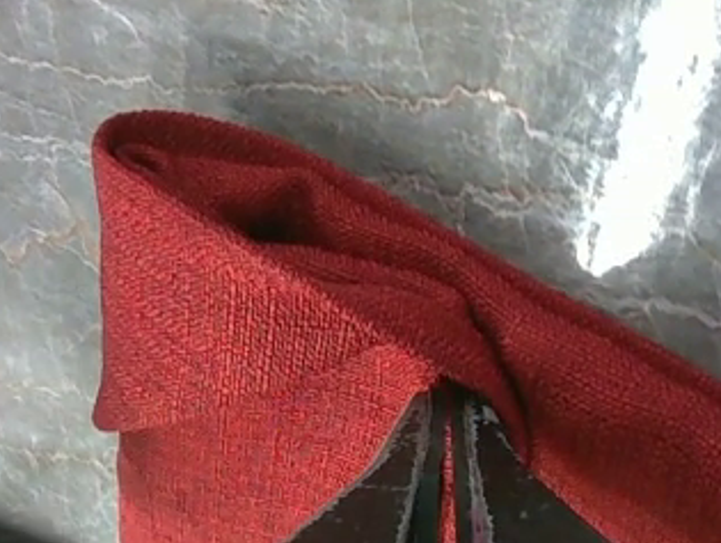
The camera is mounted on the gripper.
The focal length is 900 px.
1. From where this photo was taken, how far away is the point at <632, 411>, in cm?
Depth: 12.4 centimeters.
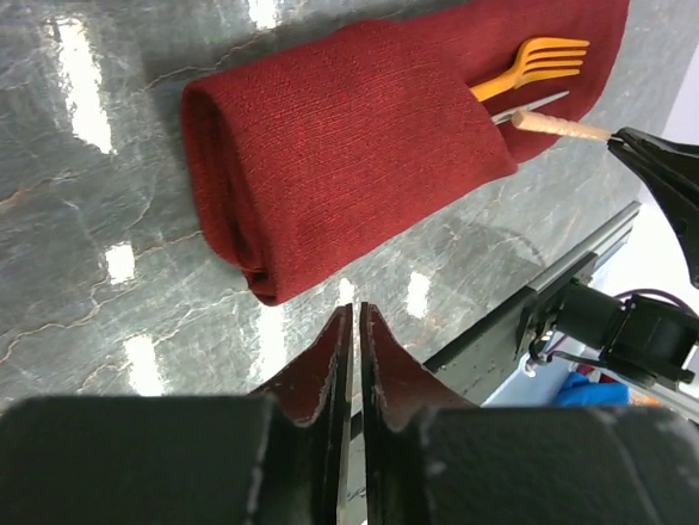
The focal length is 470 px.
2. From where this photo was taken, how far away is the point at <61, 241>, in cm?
Depth: 12.9 centimeters.
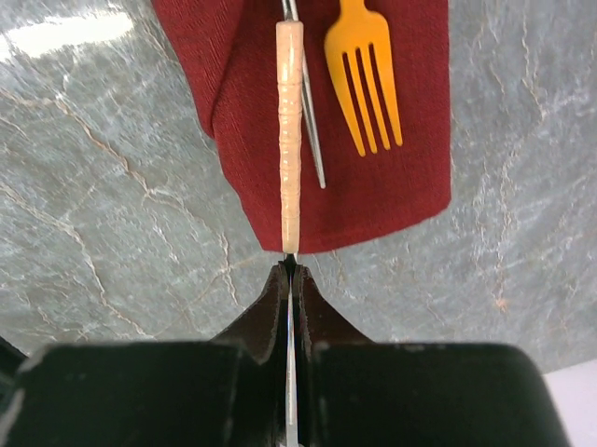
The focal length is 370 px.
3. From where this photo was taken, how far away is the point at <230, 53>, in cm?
Depth: 11.1 centimeters.
